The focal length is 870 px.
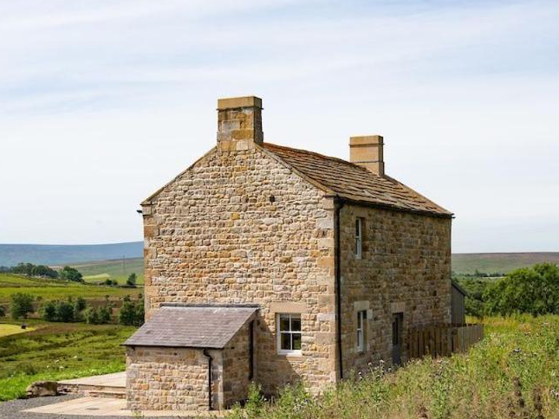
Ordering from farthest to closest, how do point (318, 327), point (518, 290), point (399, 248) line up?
point (518, 290) > point (399, 248) > point (318, 327)

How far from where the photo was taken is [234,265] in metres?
23.2

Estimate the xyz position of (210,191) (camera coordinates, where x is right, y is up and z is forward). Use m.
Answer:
(-1.89, 0.48, 23.59)

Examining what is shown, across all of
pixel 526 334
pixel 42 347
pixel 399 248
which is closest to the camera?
pixel 526 334

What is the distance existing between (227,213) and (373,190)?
18.0 feet

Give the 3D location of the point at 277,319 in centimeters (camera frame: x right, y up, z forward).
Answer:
(-5, -287, 2262)

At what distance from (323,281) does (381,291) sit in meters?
3.41

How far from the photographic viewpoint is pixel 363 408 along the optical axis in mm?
10558

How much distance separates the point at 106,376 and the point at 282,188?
9.77 m

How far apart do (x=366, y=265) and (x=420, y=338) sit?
4313mm

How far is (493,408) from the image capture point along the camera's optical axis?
8915 millimetres

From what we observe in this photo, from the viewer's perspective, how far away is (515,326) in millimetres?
30195

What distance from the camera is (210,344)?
21070mm

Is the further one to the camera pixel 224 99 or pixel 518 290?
pixel 518 290

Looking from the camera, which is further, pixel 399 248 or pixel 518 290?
pixel 518 290

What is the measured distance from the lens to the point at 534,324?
22.7 meters

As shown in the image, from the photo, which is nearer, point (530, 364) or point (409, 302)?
point (530, 364)

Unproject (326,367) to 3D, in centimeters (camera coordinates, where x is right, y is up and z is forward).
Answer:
(119, -402, 2198)

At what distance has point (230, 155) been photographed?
23.4 m

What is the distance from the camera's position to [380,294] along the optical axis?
2485 cm

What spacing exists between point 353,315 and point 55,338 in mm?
32729

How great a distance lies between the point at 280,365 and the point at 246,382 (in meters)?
0.98

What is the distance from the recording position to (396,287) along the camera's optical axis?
2609cm
